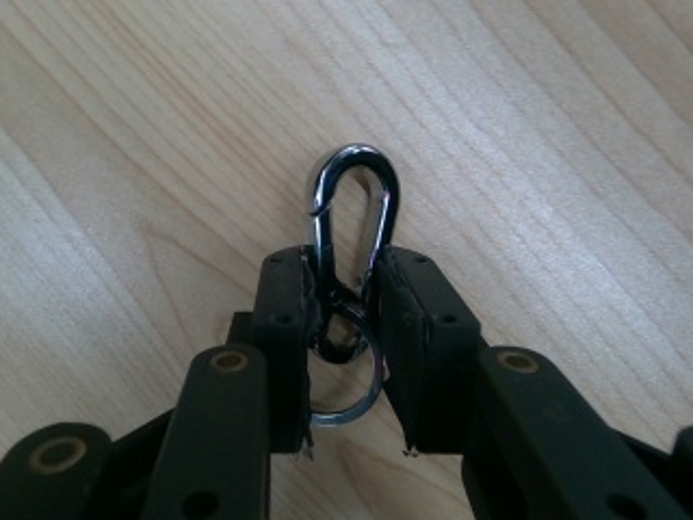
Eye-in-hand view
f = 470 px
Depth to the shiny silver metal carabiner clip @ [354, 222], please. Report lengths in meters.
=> 0.108 m
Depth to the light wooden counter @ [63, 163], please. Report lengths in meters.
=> 0.111 m
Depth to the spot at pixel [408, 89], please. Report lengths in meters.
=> 0.111 m
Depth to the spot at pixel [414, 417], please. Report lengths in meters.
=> 0.077 m
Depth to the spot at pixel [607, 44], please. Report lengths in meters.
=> 0.112 m
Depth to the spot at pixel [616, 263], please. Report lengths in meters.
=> 0.115 m
